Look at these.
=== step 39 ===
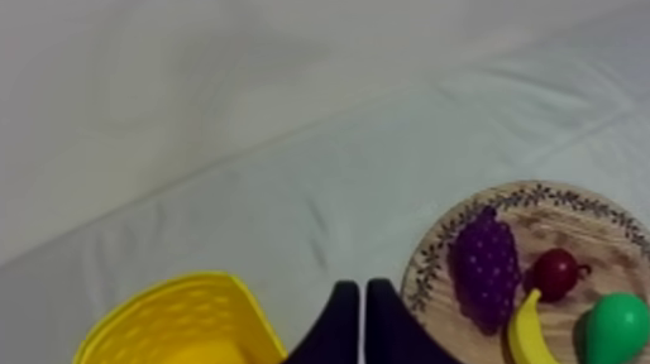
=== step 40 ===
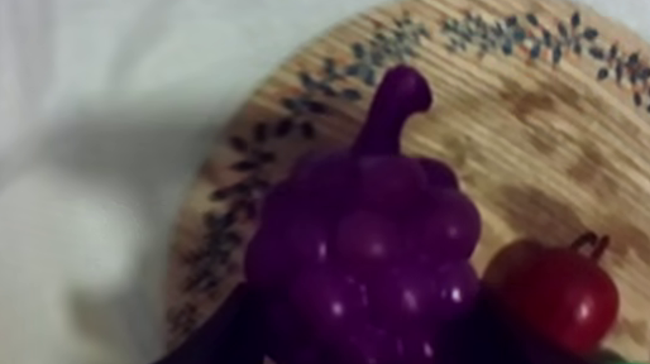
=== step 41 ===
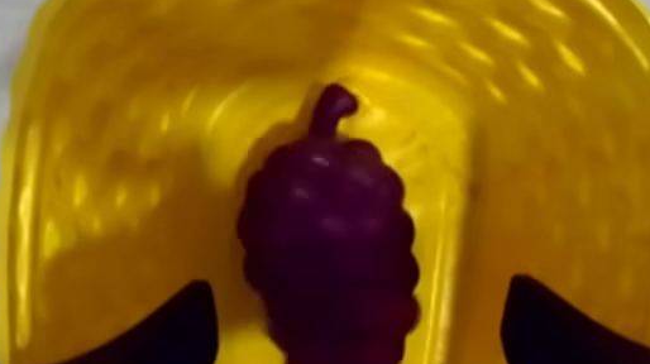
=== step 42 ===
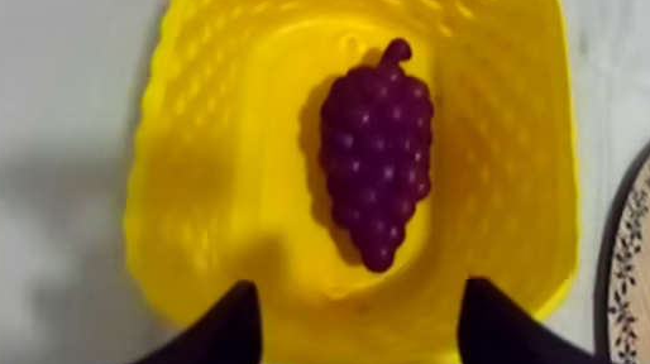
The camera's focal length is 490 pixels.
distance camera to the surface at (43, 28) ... 31.8 cm.
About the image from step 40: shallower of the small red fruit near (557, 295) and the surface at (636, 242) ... The small red fruit near (557, 295).
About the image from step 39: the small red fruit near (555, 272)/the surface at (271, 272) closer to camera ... The small red fruit near (555, 272).
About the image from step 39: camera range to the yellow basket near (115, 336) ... 42.2 cm.
